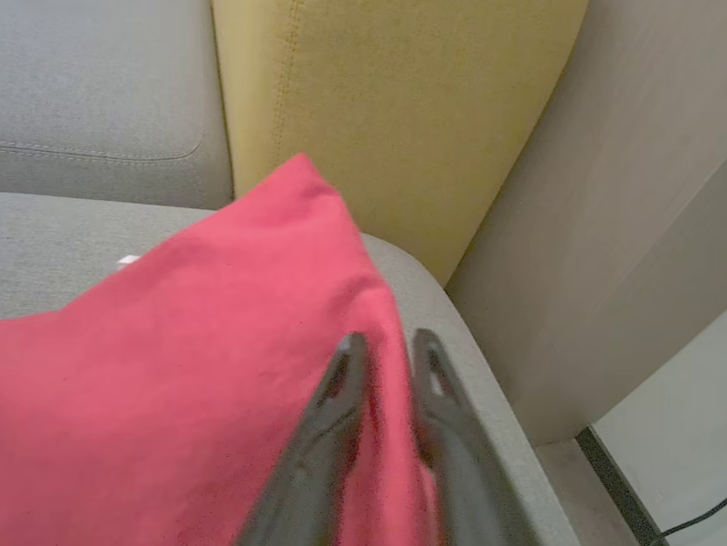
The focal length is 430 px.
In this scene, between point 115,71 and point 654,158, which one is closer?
point 654,158

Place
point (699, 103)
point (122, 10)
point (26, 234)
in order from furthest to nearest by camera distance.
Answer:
point (122, 10) > point (699, 103) > point (26, 234)

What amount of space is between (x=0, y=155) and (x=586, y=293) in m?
0.582

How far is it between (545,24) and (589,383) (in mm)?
436

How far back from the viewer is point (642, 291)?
0.431 metres

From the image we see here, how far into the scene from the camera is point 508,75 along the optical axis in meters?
0.428

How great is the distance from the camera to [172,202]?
479 mm

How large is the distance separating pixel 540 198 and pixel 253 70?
0.331 metres

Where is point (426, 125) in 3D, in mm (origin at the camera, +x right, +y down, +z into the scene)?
(63, -146, 441)

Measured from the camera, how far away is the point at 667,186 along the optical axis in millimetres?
374

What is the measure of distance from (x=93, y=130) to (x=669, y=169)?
0.544m

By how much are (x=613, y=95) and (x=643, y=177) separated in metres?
0.086

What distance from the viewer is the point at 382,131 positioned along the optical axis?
432mm

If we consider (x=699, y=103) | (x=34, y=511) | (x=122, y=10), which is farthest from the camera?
(x=122, y=10)

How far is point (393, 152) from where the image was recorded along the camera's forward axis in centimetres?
45.2

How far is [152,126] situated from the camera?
0.489m

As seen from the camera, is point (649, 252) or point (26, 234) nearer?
point (26, 234)

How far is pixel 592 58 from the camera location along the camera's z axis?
0.431 m

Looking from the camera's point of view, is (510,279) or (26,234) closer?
(26,234)

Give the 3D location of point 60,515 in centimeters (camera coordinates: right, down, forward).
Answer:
(-8.7, 7.0, 12.0)

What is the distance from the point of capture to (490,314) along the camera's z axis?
580 millimetres

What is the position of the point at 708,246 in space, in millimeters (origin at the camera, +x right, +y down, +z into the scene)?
(336, -26, 403)

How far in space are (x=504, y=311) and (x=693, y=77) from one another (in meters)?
0.309
